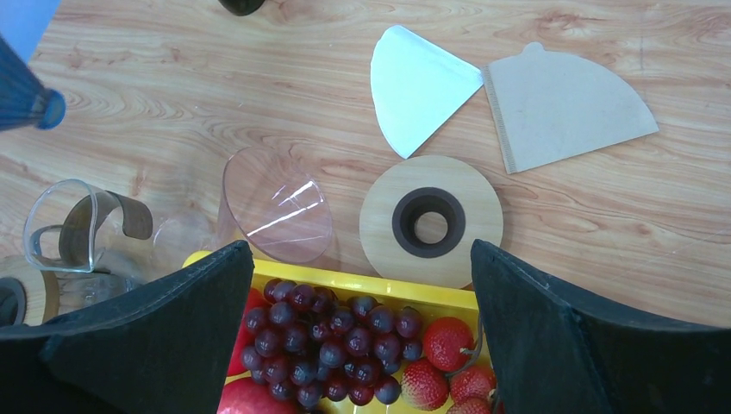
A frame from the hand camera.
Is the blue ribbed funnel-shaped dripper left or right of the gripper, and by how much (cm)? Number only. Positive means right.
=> -20.8
